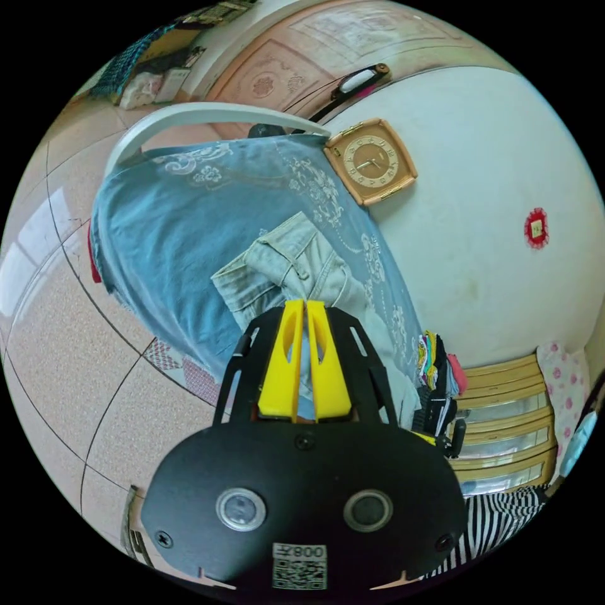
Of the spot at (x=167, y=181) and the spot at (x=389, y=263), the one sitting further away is the spot at (x=389, y=263).
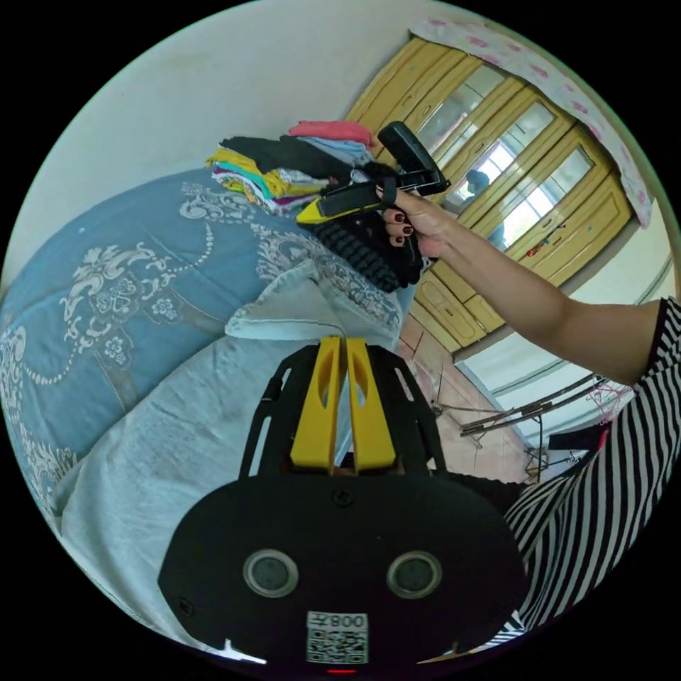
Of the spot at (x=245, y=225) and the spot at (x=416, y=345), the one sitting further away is the spot at (x=416, y=345).
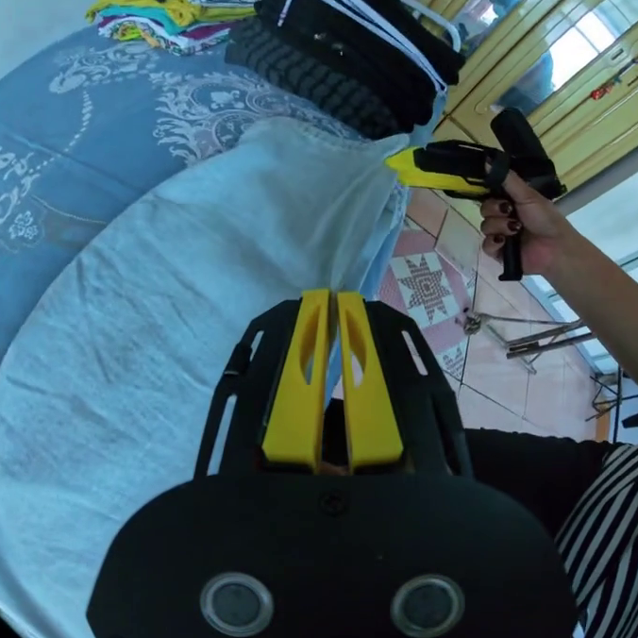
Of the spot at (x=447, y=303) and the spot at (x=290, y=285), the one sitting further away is the spot at (x=447, y=303).
